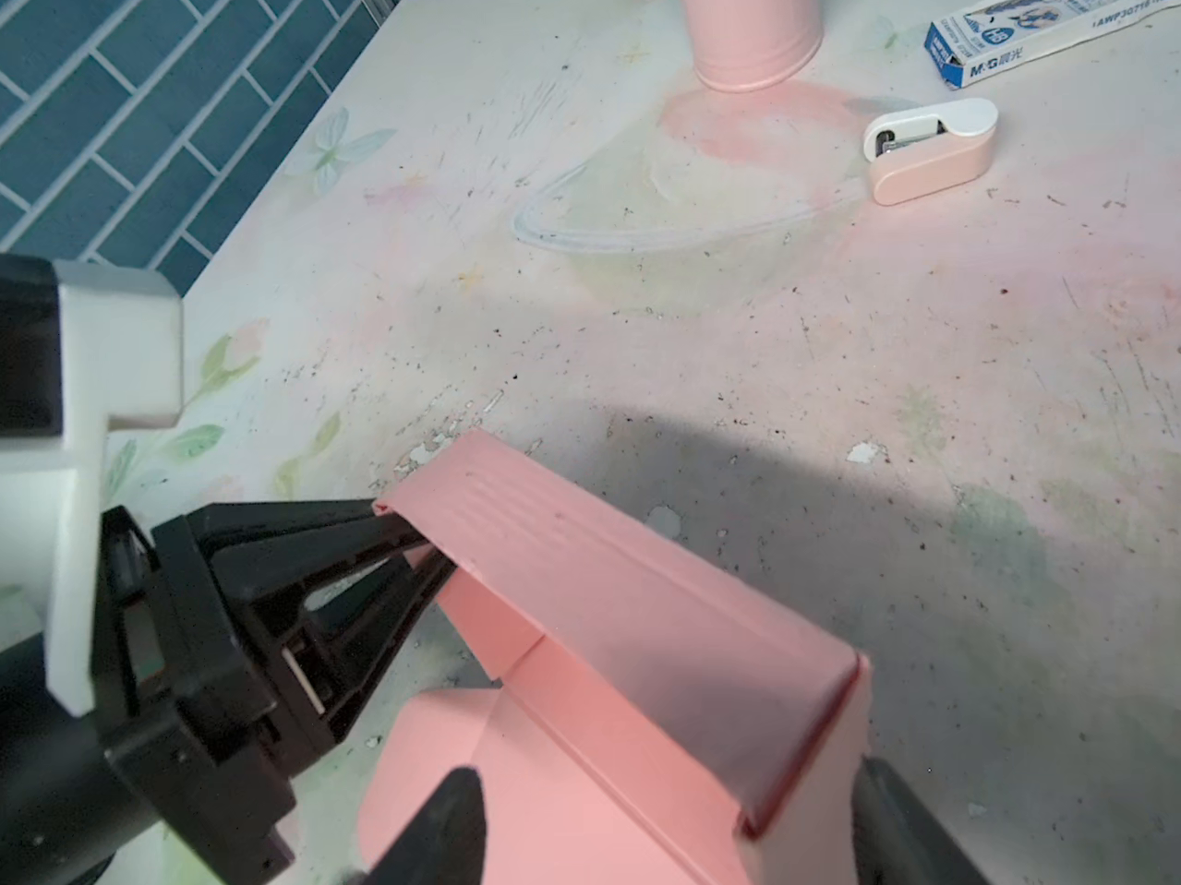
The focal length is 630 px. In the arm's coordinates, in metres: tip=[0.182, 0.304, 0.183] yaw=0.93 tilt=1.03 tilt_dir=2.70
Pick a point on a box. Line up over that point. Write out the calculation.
Box: at (620, 626)
Spot straight below the gripper: (800, 818)
Gap right in the image ≈ -0.017 m
Gap up in the image ≈ 0.033 m
Image right, in the arm's axes = (cos(yaw), sin(yaw)) = (cos(0.93), sin(0.93)) = (0.598, 0.802)
Image up, in the arm's axes = (-sin(yaw), cos(yaw)) = (-0.802, 0.598)
Move = gap right × image right + gap up × image up = -0.017 × (0.598, 0.802) + 0.033 × (-0.802, 0.598) = (-0.037, 0.006) m
Goal = tip + move = (0.182, 0.304) + (-0.037, 0.006) = (0.145, 0.310) m
Distance to move = √((-0.037)² + 0.006²) = 0.037 m
Lined up to begin with (within 0.02 m)? 0.037 ≥ 0.02, so no
